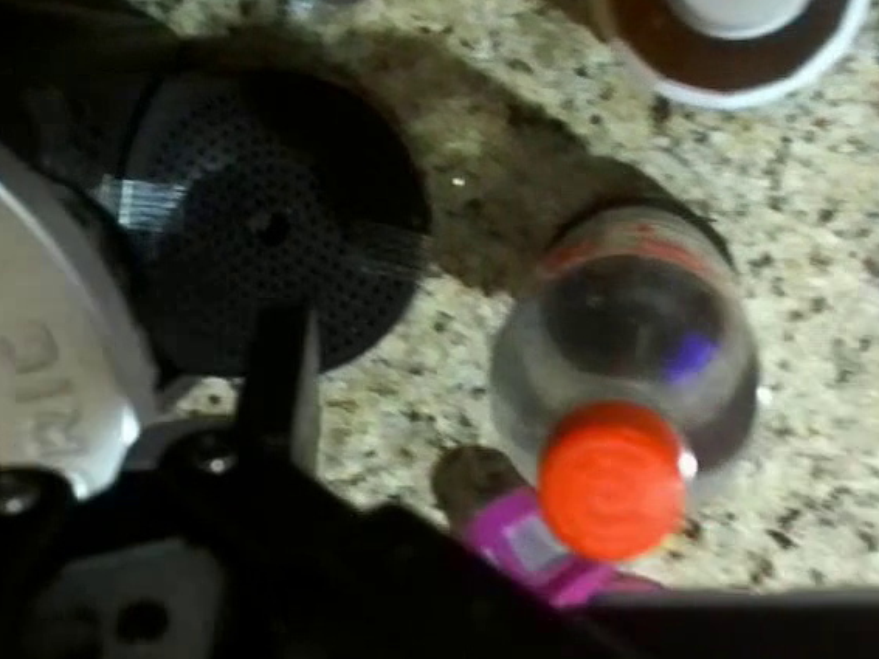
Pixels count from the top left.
If the left and right halves of the photo were swapped, would the lid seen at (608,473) end up in the right half?
Answer:
no
Where would the lid land, bottom or top, once the image is given a quarter-turn counterclockwise?
Answer:
top
